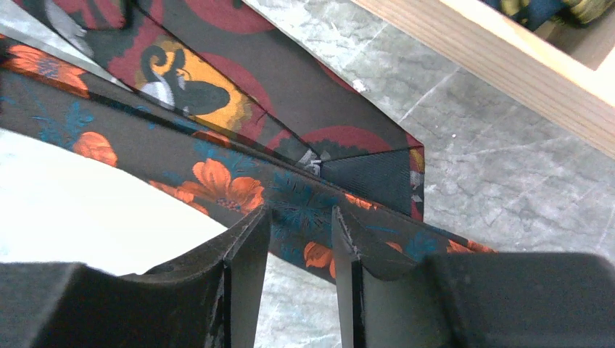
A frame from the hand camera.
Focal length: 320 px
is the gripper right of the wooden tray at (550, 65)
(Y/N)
N
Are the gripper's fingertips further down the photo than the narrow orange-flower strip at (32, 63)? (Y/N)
Y
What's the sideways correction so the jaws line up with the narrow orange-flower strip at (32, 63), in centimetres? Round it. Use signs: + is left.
+14
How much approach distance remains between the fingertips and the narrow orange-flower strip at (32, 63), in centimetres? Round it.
6
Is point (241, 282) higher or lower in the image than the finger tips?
lower
